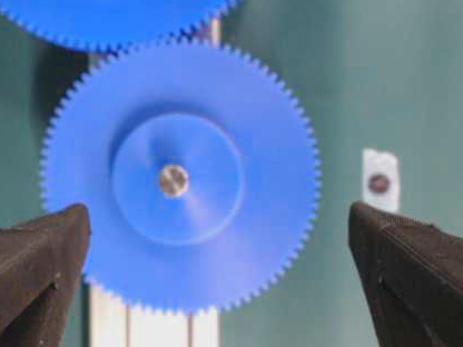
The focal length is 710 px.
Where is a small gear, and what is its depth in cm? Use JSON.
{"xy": [184, 146], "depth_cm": 30.5}
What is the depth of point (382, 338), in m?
0.141
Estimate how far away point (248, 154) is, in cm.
31.2
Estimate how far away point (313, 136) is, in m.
0.368
